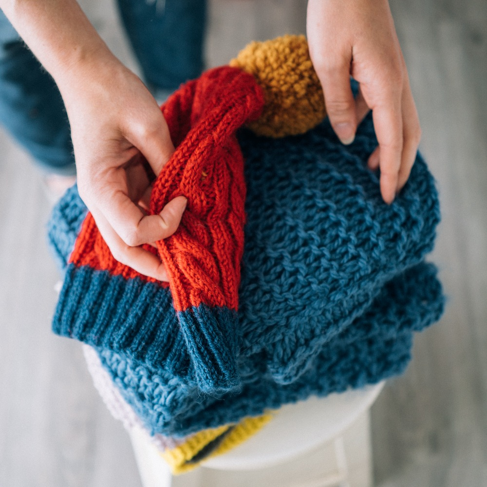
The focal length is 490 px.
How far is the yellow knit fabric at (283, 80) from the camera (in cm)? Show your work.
Edge pixels: (266, 40), (294, 135)
Actual span ≈ 11.4 cm
Span in pixels = √((294 − 266)² + (135 − 40)²) = 99 px
Distance from the camera = focal length × actual span / span in pixels = 490 × 11.4 / 99 = 56.4 cm
